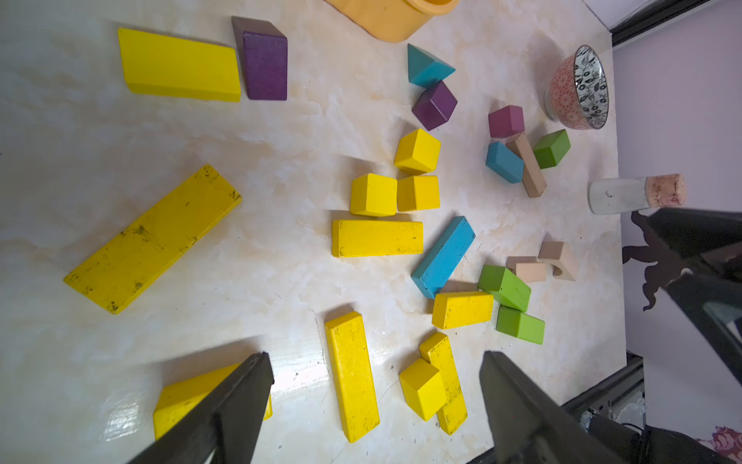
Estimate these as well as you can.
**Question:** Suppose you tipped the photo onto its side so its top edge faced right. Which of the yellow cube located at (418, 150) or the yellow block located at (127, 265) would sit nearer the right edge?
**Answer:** The yellow cube

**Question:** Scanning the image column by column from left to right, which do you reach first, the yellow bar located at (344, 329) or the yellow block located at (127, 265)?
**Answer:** The yellow block

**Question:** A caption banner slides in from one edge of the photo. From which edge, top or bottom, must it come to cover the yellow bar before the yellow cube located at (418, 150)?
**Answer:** Bottom

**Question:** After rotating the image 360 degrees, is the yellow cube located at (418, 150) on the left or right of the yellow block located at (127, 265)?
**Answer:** Right

